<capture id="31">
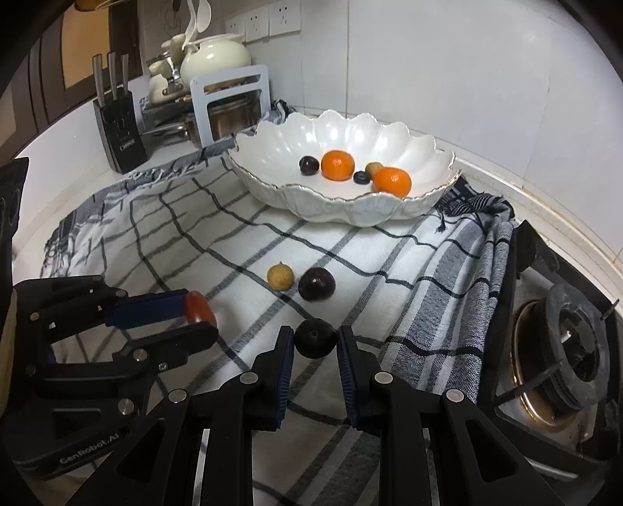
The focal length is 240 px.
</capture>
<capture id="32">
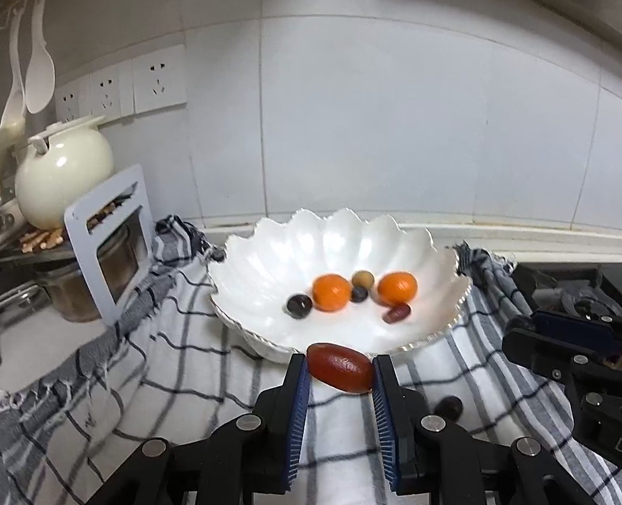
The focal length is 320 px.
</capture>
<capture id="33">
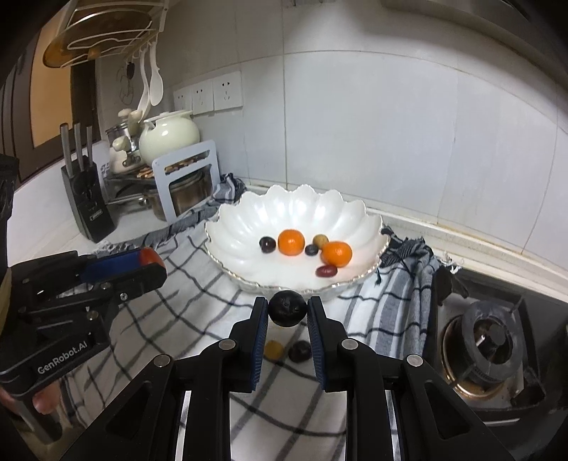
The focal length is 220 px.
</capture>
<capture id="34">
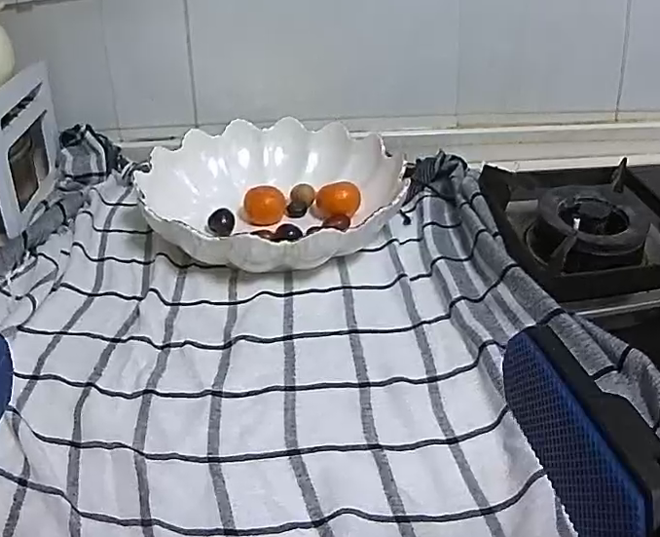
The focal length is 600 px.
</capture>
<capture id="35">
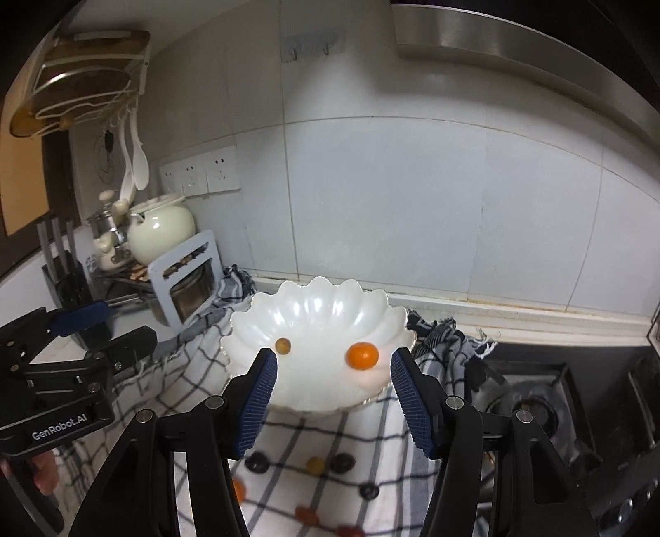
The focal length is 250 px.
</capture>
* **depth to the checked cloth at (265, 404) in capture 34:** 17.0 inches.
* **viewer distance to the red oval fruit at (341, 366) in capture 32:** 4.5 inches.
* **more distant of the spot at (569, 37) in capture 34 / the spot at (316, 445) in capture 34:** The spot at (569, 37) in capture 34.
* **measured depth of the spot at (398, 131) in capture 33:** 12.5 inches.
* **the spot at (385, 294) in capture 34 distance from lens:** 21.5 inches.
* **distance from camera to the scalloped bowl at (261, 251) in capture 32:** 16.3 inches.
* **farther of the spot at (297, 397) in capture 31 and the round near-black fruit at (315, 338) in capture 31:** The spot at (297, 397) in capture 31.
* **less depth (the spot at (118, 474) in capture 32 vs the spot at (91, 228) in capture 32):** The spot at (118, 474) in capture 32.
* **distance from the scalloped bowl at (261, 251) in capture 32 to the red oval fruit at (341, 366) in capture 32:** 12.3 inches.
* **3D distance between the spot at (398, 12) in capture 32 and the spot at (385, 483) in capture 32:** 21.0 inches.
